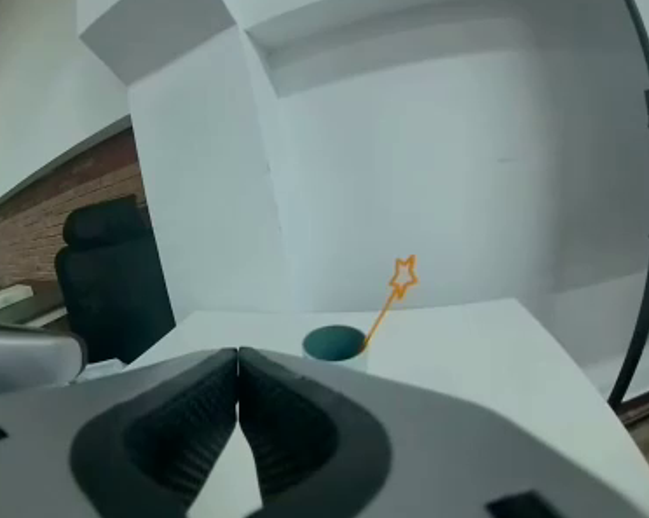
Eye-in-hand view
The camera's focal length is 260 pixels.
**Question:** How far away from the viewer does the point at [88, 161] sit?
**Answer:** 827 millimetres

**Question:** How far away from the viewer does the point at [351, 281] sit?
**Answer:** 809 millimetres

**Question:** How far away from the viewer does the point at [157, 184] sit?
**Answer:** 609 millimetres

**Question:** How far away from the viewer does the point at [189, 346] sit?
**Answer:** 530 millimetres

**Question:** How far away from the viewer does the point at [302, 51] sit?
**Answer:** 611 millimetres

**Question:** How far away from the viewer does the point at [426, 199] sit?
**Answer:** 708 millimetres

